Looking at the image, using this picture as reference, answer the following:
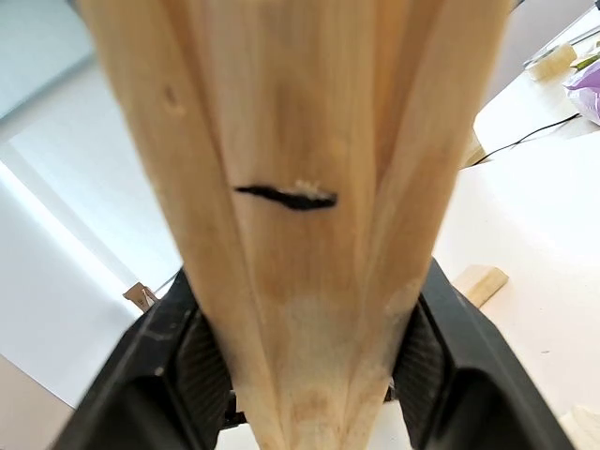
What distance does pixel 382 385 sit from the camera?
0.247ft

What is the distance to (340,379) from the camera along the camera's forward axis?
7.2cm

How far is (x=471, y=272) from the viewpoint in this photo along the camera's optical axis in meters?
0.311

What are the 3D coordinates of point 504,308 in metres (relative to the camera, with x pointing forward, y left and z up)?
(0.264, -0.182, -0.072)

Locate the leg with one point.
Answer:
[287, 196]

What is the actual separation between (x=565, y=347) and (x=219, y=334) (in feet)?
0.815

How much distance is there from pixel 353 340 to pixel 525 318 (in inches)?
9.92

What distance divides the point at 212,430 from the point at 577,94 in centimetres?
61.1

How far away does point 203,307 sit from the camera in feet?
0.195

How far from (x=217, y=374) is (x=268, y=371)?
0.48 inches

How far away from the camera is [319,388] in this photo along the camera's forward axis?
7.4 cm

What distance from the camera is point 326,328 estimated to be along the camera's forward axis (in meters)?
0.061

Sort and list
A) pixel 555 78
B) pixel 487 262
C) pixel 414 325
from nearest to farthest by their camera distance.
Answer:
pixel 414 325 → pixel 487 262 → pixel 555 78

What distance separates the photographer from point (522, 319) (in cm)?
24.1

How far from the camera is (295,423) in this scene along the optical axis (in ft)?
0.274

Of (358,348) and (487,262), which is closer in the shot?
(358,348)

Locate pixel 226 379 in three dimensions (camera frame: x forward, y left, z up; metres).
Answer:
(0.071, 0.020, -0.037)

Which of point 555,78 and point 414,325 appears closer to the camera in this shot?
point 414,325
